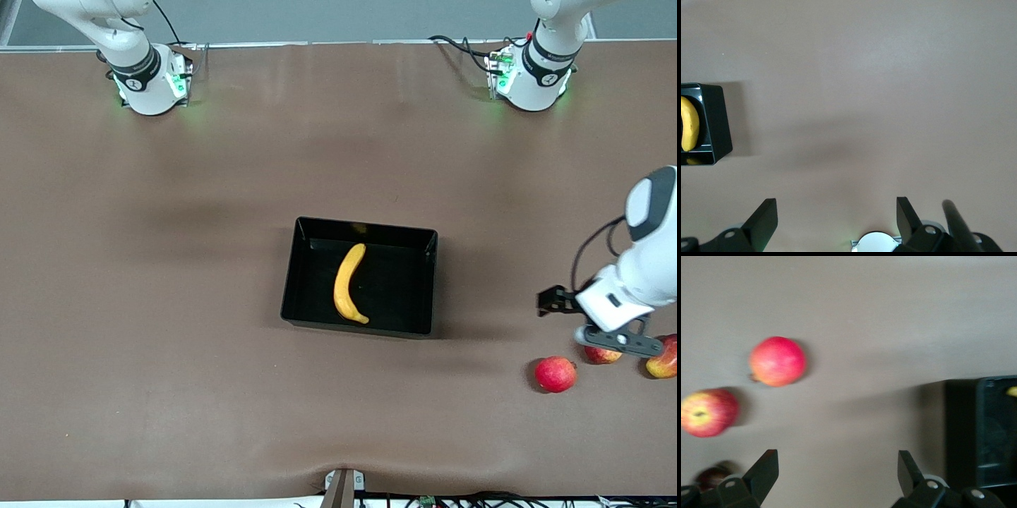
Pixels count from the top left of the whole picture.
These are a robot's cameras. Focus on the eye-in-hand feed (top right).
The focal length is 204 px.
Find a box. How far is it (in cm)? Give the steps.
Location: (718, 120)
Endpoints: (706, 84), (706, 165)
Size in pixels = 165 - 84 = 81 px
Physical size ~ 24.4 cm
Depth = focal length * physical size / size in pixels = 204 * 24.4 / 81 = 61.5 cm
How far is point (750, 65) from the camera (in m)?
0.630
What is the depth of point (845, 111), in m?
0.644
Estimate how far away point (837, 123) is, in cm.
65.5
